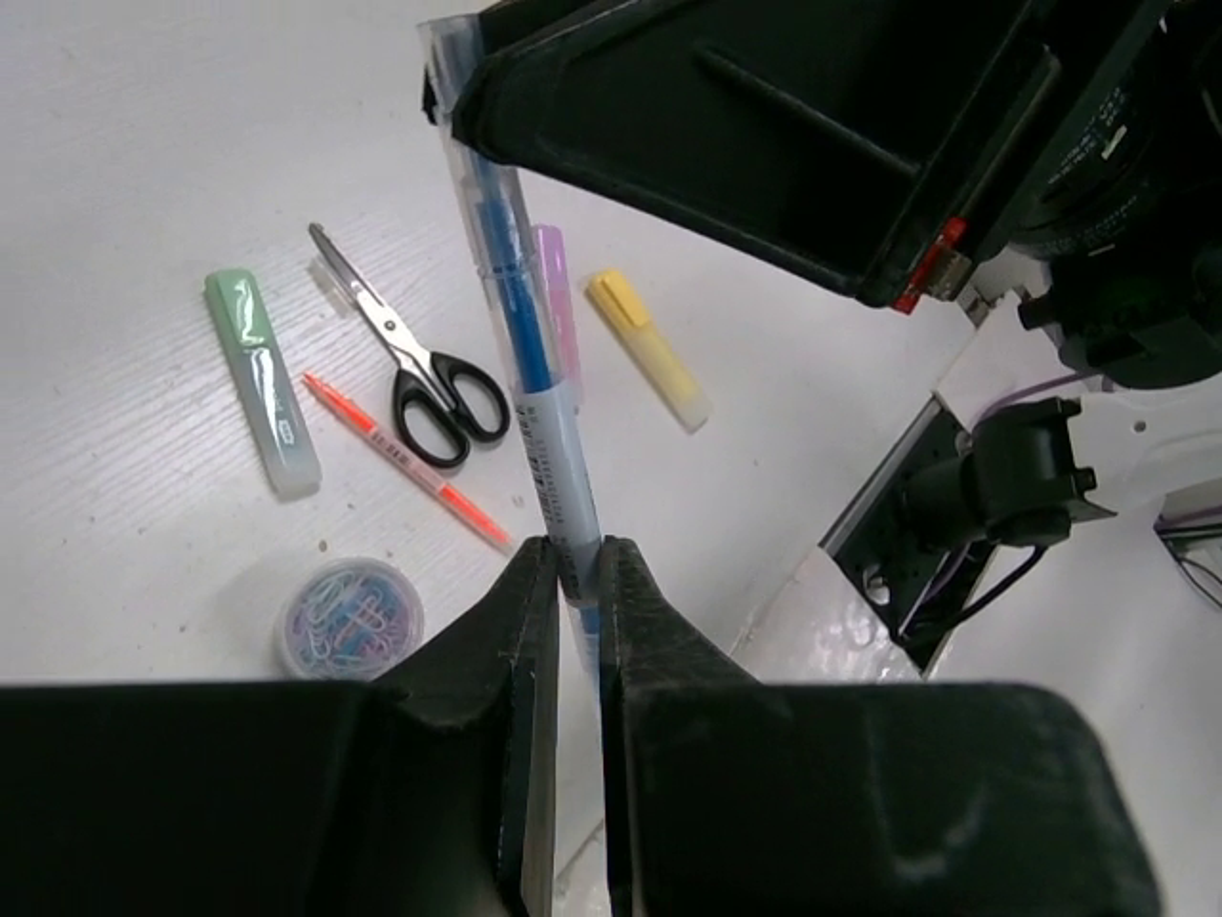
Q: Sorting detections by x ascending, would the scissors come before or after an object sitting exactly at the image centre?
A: Before.
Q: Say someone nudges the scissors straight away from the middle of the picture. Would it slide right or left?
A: Left.
